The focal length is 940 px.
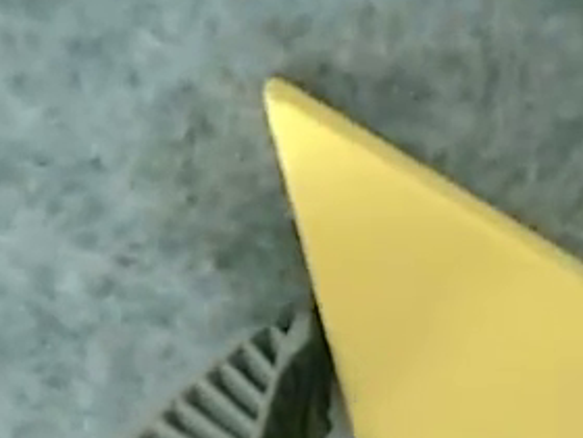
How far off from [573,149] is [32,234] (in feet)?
0.206

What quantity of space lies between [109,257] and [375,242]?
0.031 metres

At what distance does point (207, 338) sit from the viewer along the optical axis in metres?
0.116

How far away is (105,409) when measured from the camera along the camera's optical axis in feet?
0.395

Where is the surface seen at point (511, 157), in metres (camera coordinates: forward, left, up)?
(0.106, -0.025, 0.007)

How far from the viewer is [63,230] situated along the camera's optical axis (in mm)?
112

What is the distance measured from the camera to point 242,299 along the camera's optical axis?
0.114 m

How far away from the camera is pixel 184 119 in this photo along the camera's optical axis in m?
0.107

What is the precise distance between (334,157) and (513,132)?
0.021 m

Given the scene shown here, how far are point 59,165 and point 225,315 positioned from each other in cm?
2.6

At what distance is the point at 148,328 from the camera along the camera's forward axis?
0.116 meters

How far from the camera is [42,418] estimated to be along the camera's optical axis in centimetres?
12.1

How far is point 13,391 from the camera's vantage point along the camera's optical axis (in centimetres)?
12.0

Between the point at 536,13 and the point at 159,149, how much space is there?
45 millimetres

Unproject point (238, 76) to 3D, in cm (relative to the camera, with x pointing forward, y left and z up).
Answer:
(10.5, 0.6, 1.6)

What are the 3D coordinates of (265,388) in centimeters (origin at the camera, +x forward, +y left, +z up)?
(10.6, 0.3, -1.9)

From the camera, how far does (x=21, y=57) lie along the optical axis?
0.346ft
